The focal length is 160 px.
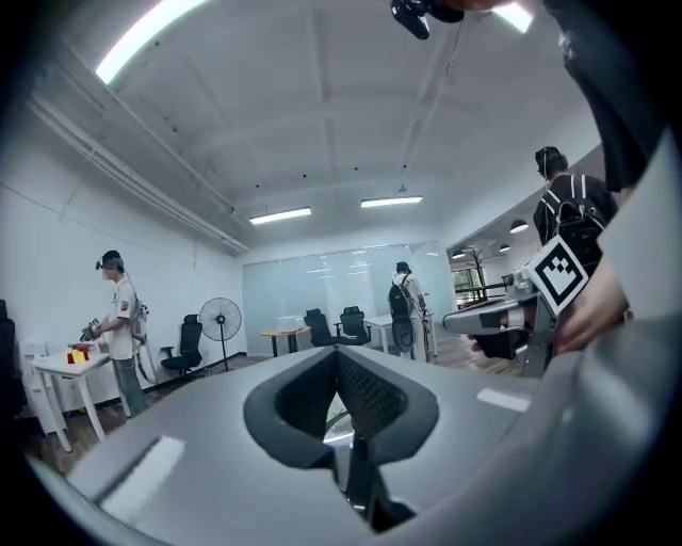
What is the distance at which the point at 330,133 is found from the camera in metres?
2.292

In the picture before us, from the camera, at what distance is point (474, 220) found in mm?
2853

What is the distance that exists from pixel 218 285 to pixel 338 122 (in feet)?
13.732

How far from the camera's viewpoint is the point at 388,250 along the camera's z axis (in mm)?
4165

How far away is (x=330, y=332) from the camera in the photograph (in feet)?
12.063

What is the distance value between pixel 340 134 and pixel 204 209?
3.187 metres

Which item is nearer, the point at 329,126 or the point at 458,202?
the point at 329,126

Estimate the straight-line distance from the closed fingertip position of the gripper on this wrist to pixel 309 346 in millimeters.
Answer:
3949

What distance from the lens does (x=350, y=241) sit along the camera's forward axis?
4.219m

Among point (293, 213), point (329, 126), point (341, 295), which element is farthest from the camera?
point (341, 295)

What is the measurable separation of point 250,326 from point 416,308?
384.5 centimetres

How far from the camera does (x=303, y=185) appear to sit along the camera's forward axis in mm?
3447

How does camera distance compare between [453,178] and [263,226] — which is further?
[263,226]

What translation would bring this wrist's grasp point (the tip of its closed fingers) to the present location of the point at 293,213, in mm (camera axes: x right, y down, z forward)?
(-872, -1196, 2928)

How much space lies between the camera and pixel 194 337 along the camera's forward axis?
2.027 m

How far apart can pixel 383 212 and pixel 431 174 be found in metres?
1.651

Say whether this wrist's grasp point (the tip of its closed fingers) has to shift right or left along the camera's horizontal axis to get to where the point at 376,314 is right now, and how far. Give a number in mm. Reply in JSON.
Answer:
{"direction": "right", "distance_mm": 966}

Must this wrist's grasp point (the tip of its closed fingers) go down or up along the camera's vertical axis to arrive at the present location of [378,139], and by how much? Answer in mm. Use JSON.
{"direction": "up", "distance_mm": 2536}

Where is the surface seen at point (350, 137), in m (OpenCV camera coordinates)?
(0.237, -2.424, 2.395)

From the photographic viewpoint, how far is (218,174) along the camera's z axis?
258.4cm

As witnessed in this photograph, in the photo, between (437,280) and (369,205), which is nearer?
(369,205)

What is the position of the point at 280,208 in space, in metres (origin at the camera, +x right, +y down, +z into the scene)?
(-1.477, -1.650, 3.940)

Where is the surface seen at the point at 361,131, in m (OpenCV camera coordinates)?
(0.439, -2.466, 2.290)

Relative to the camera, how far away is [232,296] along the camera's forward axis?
147.29 inches

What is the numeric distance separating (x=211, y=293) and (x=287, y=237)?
7.830 ft

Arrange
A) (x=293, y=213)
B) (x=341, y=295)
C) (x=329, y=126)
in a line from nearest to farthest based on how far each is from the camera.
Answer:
(x=329, y=126)
(x=293, y=213)
(x=341, y=295)

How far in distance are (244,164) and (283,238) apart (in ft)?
6.947
